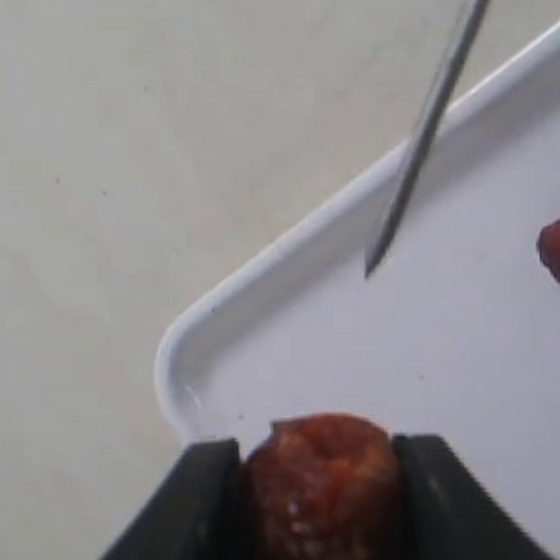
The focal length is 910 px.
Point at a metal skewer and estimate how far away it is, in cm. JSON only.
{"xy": [475, 8], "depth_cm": 27.4}
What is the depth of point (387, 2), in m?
0.285
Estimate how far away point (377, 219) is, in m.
0.295
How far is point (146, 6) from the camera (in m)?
0.316
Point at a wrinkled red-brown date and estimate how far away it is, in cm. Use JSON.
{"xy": [324, 481], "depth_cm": 10.2}
